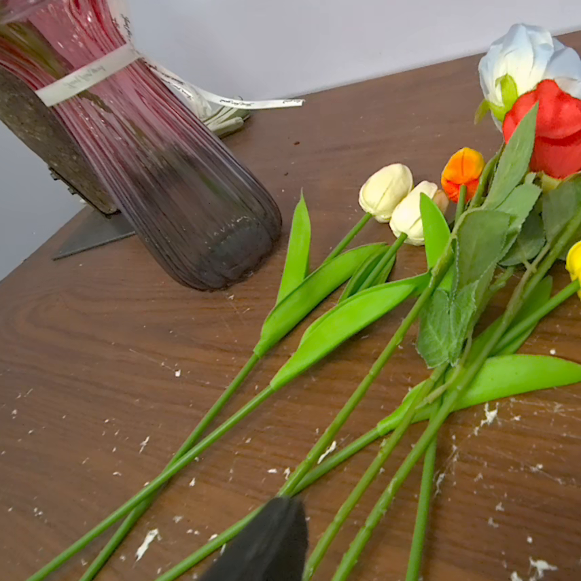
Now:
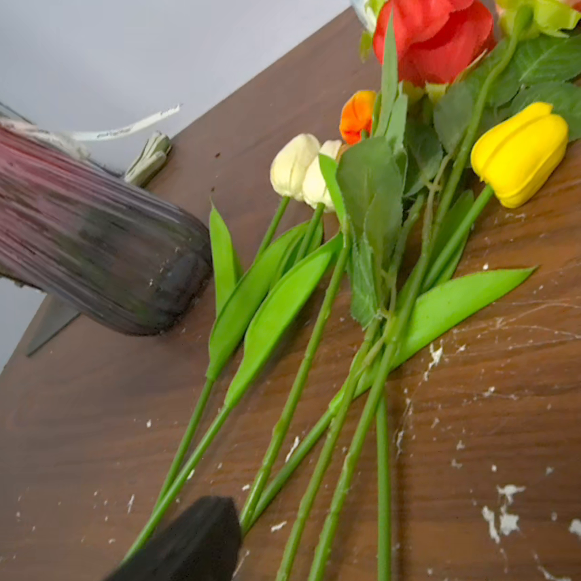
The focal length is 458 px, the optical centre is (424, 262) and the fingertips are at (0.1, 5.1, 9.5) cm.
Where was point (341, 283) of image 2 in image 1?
[415, 317]
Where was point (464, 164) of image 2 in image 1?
[558, 255]
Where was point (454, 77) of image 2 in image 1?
[565, 175]
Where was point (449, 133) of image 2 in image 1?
[551, 223]
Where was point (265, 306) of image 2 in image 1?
[333, 309]
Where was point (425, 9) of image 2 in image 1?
[557, 110]
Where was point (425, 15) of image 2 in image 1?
[556, 115]
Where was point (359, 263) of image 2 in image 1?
[442, 307]
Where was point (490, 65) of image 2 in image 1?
out of view
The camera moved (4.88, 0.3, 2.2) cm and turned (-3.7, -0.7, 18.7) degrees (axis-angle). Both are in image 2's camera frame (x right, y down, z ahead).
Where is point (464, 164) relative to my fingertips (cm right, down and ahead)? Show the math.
Same point in image 1: (558, 255)
Lens distortion: small
Without the rotation = (558, 255) rotated by (3.7, 0.7, -18.7) degrees = (551, 182)
Parallax in x = 551 - 464 = 87 px
Pixels from centre = 551 - 424 = 127 px
Depth = (focal length · move right - pixels from centre · move ahead) / parallax = (458 · 4.88 - 127 · 2.2) / 87 = (2235.04 - 279.4) / 87 = 1955.64 / 87 = 22.5 cm
Right of the camera ≈ 1.9 cm
Down from the camera ≈ -4.5 cm
Offset = (right, down, depth) - fingertips = (1.9, -4.5, 22.5) - (0.1, 5.1, 9.5) = (1.8, -9.6, 13.0) cm
Between the fingers? no
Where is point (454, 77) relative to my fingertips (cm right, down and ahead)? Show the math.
Same point in image 1: (565, 175)
Lens distortion: small
Without the rotation = (565, 175) rotated by (3.7, 0.7, -18.7) degrees = (533, 101)
Parallax in x = 533 - 454 = 79 px
Pixels from centre = 533 - 424 = 109 px
Depth = (focal length · move right - pixels from centre · move ahead) / parallax = (458 · 4.88 - 109 · 2.2) / 79 = (2235.04 - 239.8) / 79 = 1995.24 / 79 = 25.3 cm
Right of the camera ≈ 1.6 cm
Down from the camera ≈ -9.6 cm
Offset = (right, down, depth) - fingertips = (1.6, -9.6, 25.3) - (0.1, 5.1, 9.5) = (1.5, -14.7, 15.8) cm
Between the fingers? no
